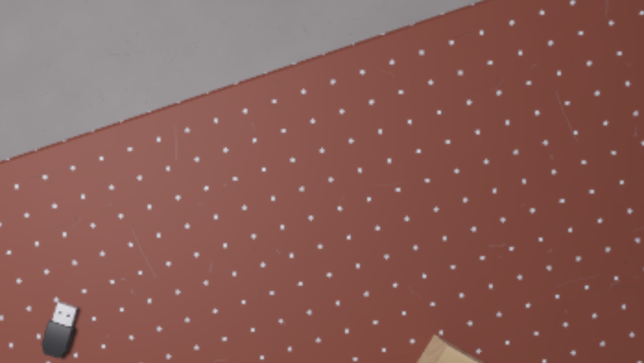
[request] Taking 20 cm as the threshold, is the plug located at [59, 330] beyond it from the camera?
A: No B: Yes
[reply] B
[request] Verify: the spot at pixel [93, 0] has smaller depth from the camera than the spot at pixel [574, 172].
A: Yes B: No
[reply] B
[request] What depth does the camera see the spot at pixel [567, 225] at?
A: 47.1 cm B: 17.1 cm C: 28.4 cm
[reply] A
[request] The spot at pixel [283, 34] is how far from the camera?
A: 107.2 cm B: 281.4 cm C: 173.7 cm
[reply] A
[request] What's the z-distance of the spot at pixel [69, 109] from the camera?
A: 53.2 cm B: 104.8 cm
[reply] B
[request] Find the distance between the spot at pixel [93, 0] and the plug located at [59, 330].
A: 7.5 cm B: 71.8 cm C: 16.0 cm D: 33.8 cm
[reply] B
[request] How far apart, point to point, are the spot at pixel [283, 34] and the spot at pixel [69, 109]?
A: 7.3 cm B: 3.5 cm C: 15.1 cm D: 31.3 cm
[reply] D
